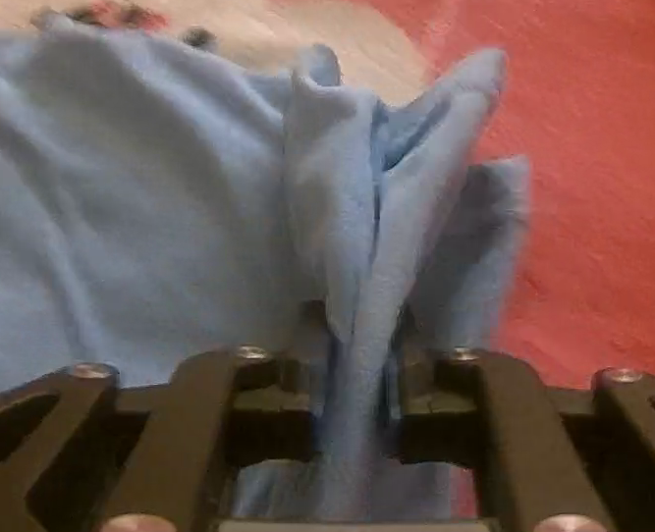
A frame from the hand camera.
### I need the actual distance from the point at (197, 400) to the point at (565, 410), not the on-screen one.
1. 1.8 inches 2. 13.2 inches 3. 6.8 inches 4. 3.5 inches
1

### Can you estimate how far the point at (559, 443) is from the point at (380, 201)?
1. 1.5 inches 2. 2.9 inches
2

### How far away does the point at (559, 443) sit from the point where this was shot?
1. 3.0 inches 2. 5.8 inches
1

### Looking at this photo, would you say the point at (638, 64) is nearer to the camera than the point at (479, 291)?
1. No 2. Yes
1

